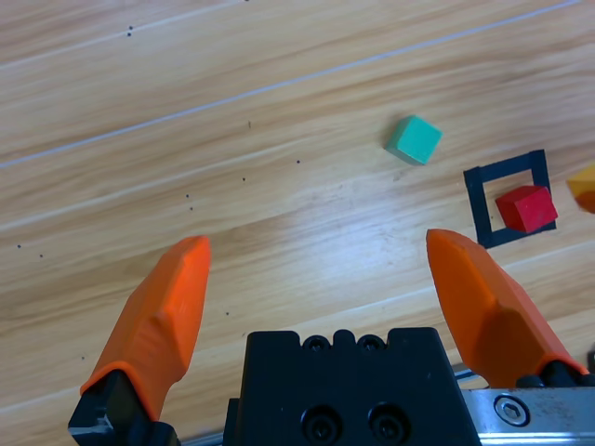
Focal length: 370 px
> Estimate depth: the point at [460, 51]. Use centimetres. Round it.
~42 cm
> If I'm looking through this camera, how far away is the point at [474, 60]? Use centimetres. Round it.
~42 cm
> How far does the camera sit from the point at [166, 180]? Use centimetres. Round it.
~43 cm
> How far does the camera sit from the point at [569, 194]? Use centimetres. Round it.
~45 cm
